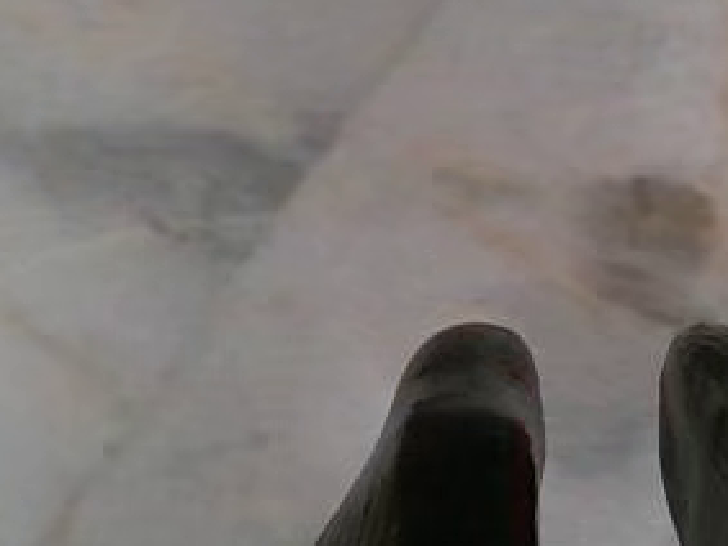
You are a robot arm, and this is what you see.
> Let me know whether the point at (639, 346) is farther from the camera than 1.6 m. Write 1 for yes and 0 for no.
0
> What is the depth value of the point at (171, 433) in metres? Roughly is fine. Just the number.
0.66
> How far is the point at (294, 305) from me, looking through this camera in metres? Roughly is fine. Just the number.
0.68
> Find the depth of the point at (78, 81). (in metres) Roughly is fine. Just the number.
0.71
> 1.2 m: is the point at (420, 300) farther than that from the camera? Write 1 for yes and 0 for no.
0
> distance camera the point at (266, 346)
(in metres) Roughly is fine. Just the number.
0.67
> Report the depth value at the point at (369, 287). (in metres) Roughly is fine. Just the number.
0.68
